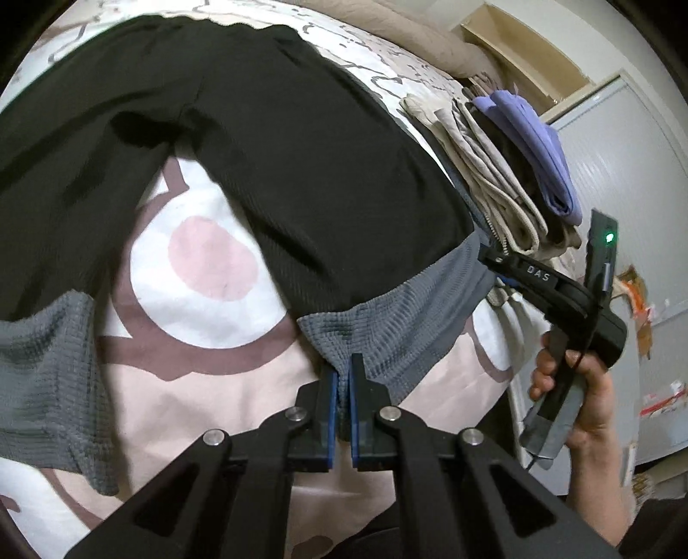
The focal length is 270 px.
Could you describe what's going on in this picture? A black garment with grey textured ends is spread out on a patterned sheet, and a gripper with two narrow jaws is pinching one of the grey ends. On the right, a hand holds another black device by the garment's edge. Behind it are a stack of folded clothes and pale furniture.
how far between the surface at (438, 258) and the gray hem seen at (389, 331) roughly 3.4 in
Not the pixel distance, the real one: how far is the surface at (360, 146) from the surface at (492, 379)? roughly 9.0 in
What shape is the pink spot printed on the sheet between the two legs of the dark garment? It's a roughly round blob.
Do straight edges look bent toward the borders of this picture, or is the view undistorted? Bent, with a wide-angle fisheye look
Judging from the image, how far is the surface at (363, 195) from the surface at (296, 257)? roughly 3.1 in
